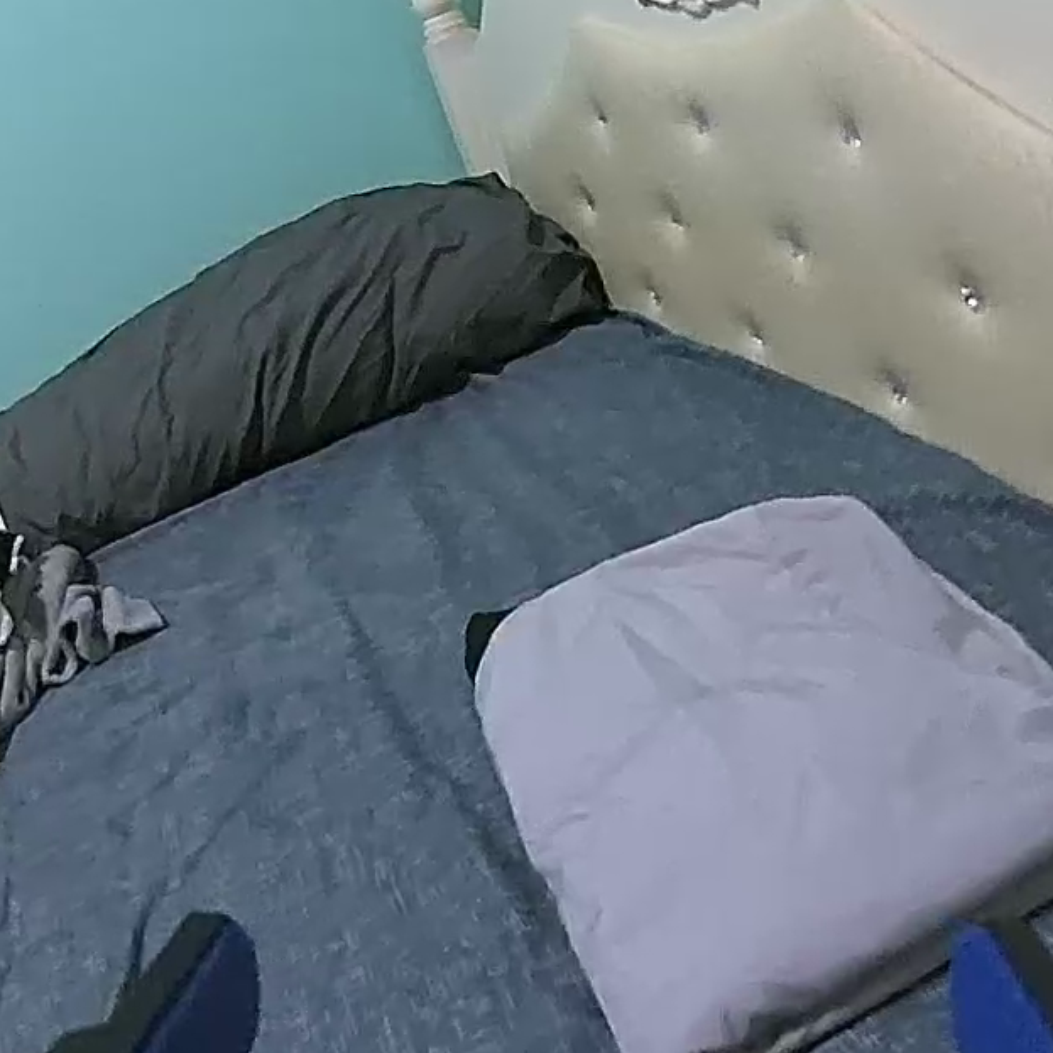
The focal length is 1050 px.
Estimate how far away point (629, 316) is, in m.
1.072
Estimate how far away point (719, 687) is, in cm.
51.8
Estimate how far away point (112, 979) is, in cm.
57.4
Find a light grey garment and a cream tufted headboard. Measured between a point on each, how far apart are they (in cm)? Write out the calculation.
Light grey garment: pixel (771, 756), depth ≈ 46.7 cm
Cream tufted headboard: pixel (903, 76), depth ≈ 53.1 cm
Difference in the image plane ≈ 40.1 cm
Depth difference = 53.1 - 46.7 = 6.4 cm
Distance = √(difference in the image plane² + depth difference²) = √(40.1² + 6.4²) = 40.6 cm
